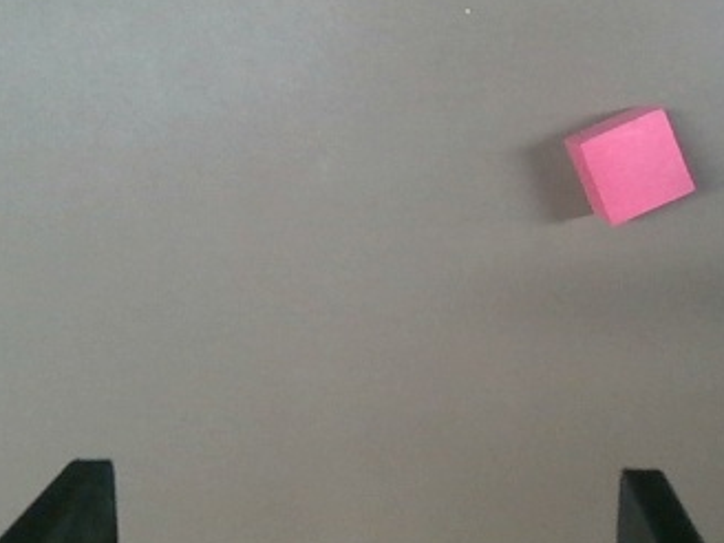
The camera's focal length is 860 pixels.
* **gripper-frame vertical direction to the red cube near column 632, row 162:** Up
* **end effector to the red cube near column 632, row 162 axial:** 40 centimeters
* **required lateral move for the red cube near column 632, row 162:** Right
